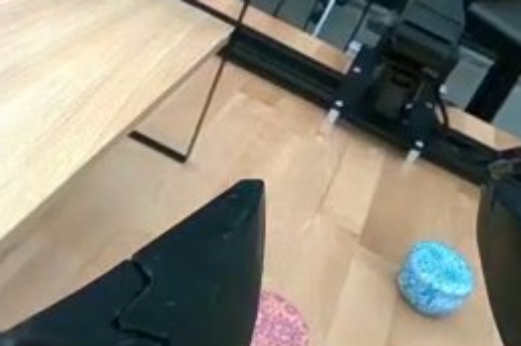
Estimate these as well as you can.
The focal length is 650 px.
Let's figure out how wide the blue patterned holder near (435, 278) is. Use a full sentence.
=> The width across the blue patterned holder near (435, 278) works out to 0.061 m.
What's the distance from my viewpoint to the pink holder near (278, 342)? Use a full sentence.
=> From the look of it, the pink holder near (278, 342) is 0.439 m from the camera.
Estimate depth: the blue patterned holder near (435, 278). Use a full sentence.
=> In camera coordinates, the blue patterned holder near (435, 278) has a depth of 0.558 m.
